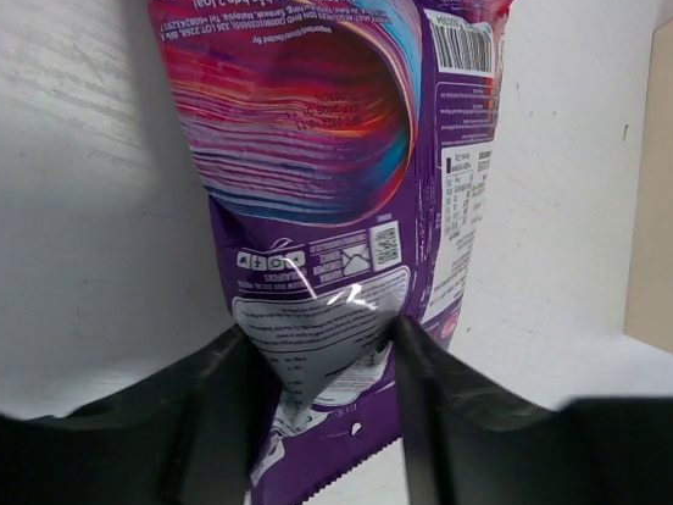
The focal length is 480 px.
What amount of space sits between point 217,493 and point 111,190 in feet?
0.266

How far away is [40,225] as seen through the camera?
4.71 inches

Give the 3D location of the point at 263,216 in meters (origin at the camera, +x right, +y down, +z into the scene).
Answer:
(-0.017, -0.008, 0.112)

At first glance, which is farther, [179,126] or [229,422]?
[179,126]

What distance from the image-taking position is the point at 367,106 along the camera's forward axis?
11.9 centimetres

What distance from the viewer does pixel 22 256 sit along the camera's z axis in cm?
11.9

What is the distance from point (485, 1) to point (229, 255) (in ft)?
0.386

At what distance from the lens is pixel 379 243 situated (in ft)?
0.426

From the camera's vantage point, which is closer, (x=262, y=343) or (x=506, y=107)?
(x=262, y=343)

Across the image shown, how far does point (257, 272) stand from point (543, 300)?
0.786ft

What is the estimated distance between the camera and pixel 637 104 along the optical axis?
29.4 cm

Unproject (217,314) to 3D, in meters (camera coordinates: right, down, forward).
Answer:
(-0.039, 0.020, 0.158)

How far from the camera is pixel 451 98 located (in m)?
0.144

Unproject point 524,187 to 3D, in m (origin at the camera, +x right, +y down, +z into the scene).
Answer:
(0.098, -0.034, 0.247)

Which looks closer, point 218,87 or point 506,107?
point 218,87

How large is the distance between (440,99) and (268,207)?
0.063 m

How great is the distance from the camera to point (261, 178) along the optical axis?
11.1 cm

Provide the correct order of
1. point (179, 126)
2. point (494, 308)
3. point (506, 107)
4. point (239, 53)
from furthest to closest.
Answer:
1. point (494, 308)
2. point (506, 107)
3. point (179, 126)
4. point (239, 53)

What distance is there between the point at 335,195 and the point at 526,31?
149 millimetres

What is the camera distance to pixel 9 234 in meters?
0.116

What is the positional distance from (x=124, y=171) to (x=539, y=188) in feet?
0.687

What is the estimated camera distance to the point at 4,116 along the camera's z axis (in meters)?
0.109

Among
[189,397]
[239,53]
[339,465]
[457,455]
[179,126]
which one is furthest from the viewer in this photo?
[339,465]
